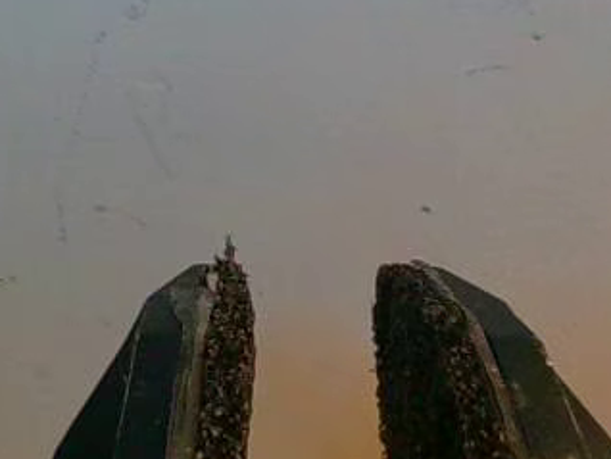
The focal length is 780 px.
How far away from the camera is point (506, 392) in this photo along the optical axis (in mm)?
78

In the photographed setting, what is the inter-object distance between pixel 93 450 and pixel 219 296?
0.081 ft

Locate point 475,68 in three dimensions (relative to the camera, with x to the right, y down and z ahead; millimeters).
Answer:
(29, -28, 136)

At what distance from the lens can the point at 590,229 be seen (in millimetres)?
146

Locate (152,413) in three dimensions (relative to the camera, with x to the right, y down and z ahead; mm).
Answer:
(-15, 18, 74)

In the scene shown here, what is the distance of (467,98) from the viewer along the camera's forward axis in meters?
0.138

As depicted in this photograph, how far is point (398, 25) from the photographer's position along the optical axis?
13.3 cm

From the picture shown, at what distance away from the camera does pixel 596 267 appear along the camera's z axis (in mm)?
148

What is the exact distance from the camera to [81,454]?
72 mm

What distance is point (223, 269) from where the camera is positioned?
0.097 m

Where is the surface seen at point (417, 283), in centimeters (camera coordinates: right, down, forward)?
(1.4, 0.6, 9.7)

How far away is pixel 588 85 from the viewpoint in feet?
0.448

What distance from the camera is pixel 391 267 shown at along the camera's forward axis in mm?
112

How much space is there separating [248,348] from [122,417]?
0.026 m
